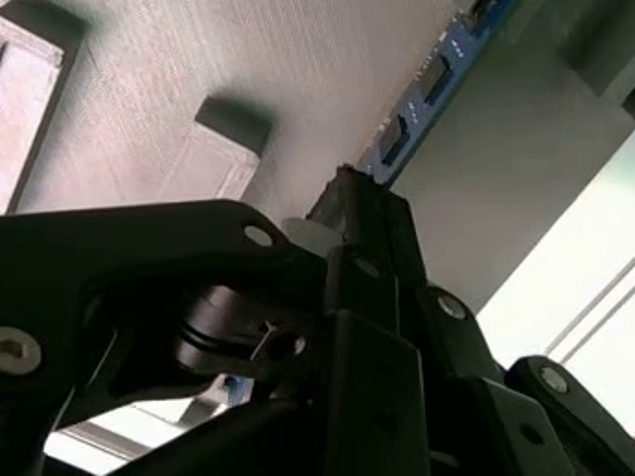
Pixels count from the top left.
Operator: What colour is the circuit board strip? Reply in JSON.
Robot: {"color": "blue"}
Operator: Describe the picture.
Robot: A black robotic gripper reaches down to a thin blue circuit board with dark chips, above a grey surface with raised blocks.
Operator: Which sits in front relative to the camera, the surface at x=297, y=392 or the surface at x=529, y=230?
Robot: The surface at x=297, y=392.
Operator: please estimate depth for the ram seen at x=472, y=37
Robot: 0.145 m.
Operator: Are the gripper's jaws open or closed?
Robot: Closed or nearly closed
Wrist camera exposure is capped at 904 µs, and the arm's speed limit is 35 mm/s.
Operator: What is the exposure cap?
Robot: 904 µs
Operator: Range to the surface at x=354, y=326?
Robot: 0.099 m.
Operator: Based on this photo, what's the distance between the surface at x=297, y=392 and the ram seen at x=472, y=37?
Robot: 0.084 m.
